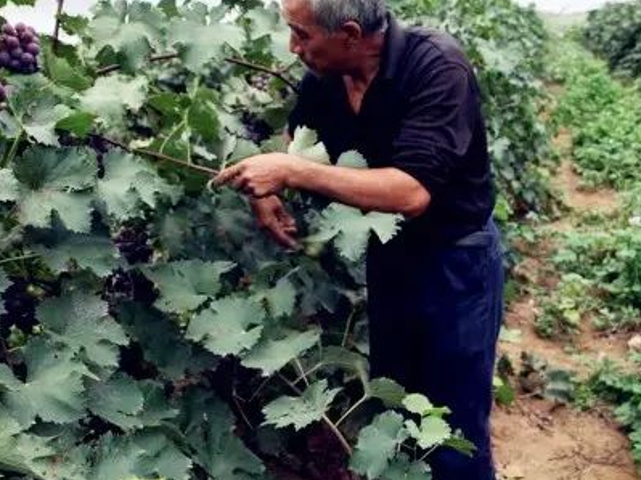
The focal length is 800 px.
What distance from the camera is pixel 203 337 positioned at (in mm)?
2040

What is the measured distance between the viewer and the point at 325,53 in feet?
7.28

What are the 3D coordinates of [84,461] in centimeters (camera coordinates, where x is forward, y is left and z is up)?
(140, 41, -39)

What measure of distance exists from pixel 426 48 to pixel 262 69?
0.70 metres

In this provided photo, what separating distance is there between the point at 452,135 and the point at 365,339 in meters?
1.05

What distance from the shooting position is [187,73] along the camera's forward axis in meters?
3.14

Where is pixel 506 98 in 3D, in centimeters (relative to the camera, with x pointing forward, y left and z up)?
(583, -135, 103)

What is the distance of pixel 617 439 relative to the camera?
357 cm

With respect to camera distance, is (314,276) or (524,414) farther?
(524,414)

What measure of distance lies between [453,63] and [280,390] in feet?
3.84

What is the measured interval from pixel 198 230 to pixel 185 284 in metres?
0.34

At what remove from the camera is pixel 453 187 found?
2444mm

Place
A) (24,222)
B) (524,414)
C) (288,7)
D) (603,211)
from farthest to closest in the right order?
(603,211)
(524,414)
(288,7)
(24,222)

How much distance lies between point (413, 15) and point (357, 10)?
2743 millimetres

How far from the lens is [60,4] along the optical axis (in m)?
2.09

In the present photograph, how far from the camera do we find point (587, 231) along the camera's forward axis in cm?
599

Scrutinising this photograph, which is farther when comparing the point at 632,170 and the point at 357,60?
the point at 632,170

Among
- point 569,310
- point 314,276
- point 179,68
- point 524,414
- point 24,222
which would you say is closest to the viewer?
point 24,222

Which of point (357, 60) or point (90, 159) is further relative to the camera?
point (357, 60)

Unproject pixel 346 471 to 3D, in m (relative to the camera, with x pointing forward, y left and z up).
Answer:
(2.97, -0.10, -0.86)

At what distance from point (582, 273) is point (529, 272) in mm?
334

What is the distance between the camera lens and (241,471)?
2159 mm

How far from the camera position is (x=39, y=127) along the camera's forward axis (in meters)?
1.63
